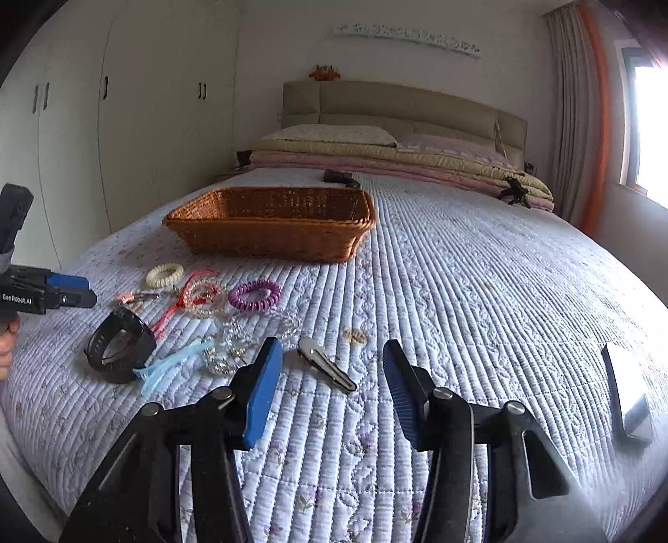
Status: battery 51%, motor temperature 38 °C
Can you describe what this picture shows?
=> A gripper reaches over a bed with a pale quilted cover, where a brown woven basket sits near some hair ties, clips and other small accessories.
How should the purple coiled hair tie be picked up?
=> Pinch one side of the ring gently.
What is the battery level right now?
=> The battery is at 51%.
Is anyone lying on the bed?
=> No, nobody is lying on the bed.
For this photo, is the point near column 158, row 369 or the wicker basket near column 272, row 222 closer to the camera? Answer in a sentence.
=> Comparing the point near column 158, row 369 with the wicker basket near column 272, row 222, the nearer to the camera is the point near column 158, row 369.
